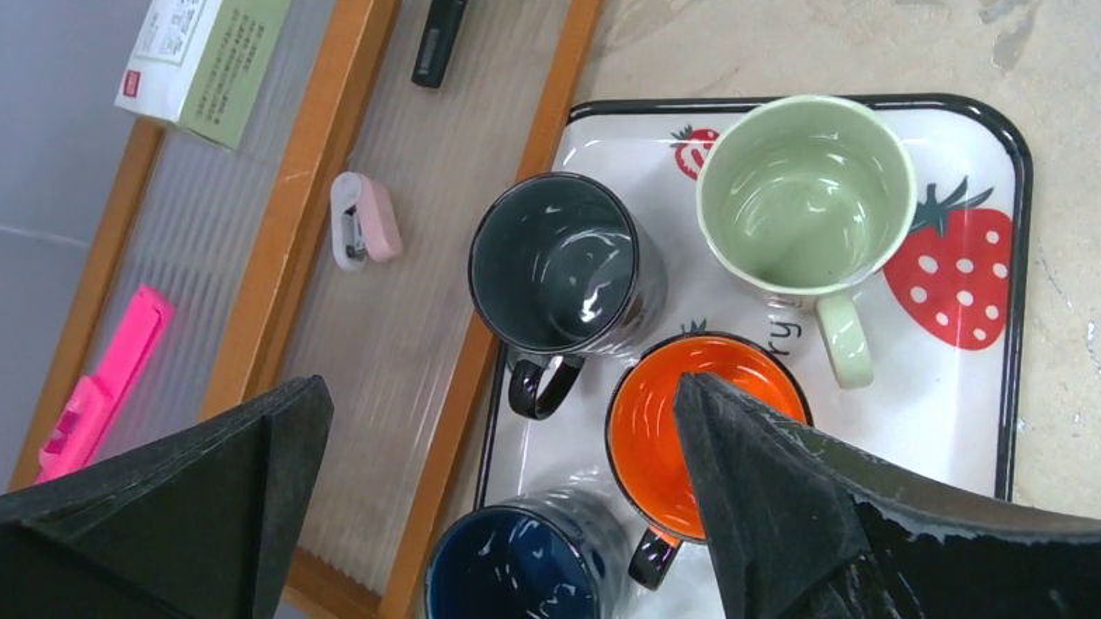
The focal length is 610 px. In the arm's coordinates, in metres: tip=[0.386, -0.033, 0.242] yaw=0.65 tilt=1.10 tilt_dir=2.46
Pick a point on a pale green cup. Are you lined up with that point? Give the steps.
Pale green cup: at (805, 184)
Where the gripper would land, going straight down: (647, 406)
Gap right in the image ~ 0.076 m
Gap up in the image ~ 0.120 m
Image right, in the arm's axes = (cos(yaw), sin(yaw)) = (cos(0.65), sin(0.65)) = (0.796, 0.605)
Image up, in the arm's axes = (-sin(yaw), cos(yaw)) = (-0.605, 0.796)
Move = gap right * image right + gap up * image up = 0.076 * (0.796, 0.605) + 0.120 * (-0.605, 0.796) = (-0.012, 0.142) m
Goal = tip + move = (0.386, -0.033) + (-0.012, 0.142) = (0.374, 0.109) m
Length of the move = sqrt((-0.012)**2 + 0.142**2) = 0.143 m
Lined up (within 0.02 m)? 0.143 >= 0.02, so no
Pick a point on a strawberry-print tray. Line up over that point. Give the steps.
Strawberry-print tray: at (930, 418)
Where the gripper would land, going straight down: (647, 406)
Gap right in the image ~ 0.123 m
Gap up in the image ~ -0.005 m
Image right, in the arm's axes = (cos(yaw), sin(yaw)) = (cos(0.65), sin(0.65)) = (0.796, 0.605)
Image up, in the arm's axes = (-sin(yaw), cos(yaw)) = (-0.605, 0.796)
Move = gap right * image right + gap up * image up = 0.123 * (0.796, 0.605) + (-0.005) * (-0.605, 0.796) = (0.101, 0.070) m
Goal = tip + move = (0.386, -0.033) + (0.101, 0.070) = (0.487, 0.037) m
Length of the move = sqrt(0.101**2 + 0.070**2) = 0.123 m
Lined up before the move (within 0.02 m)? 0.123 >= 0.02, so no
